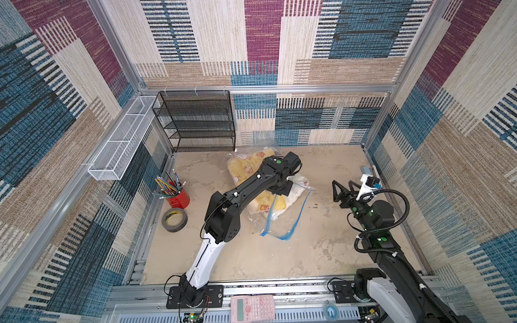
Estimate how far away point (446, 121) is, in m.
0.720
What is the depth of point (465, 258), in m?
0.671
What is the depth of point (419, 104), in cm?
83.7
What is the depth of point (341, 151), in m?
1.220
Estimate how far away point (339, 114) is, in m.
1.105
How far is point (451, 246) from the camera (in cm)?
71.9
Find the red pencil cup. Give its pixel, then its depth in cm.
(183, 200), 97.5 cm
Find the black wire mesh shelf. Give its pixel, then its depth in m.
(190, 119), 1.107 m
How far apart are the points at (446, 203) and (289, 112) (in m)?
0.752
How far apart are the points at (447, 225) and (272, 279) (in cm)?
67.0
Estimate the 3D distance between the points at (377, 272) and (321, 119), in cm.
76.7
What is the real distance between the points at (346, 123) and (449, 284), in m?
0.810
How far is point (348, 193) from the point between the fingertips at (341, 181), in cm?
9.9
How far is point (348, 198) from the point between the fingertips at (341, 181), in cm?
10.8
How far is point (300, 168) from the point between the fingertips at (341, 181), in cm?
16.5
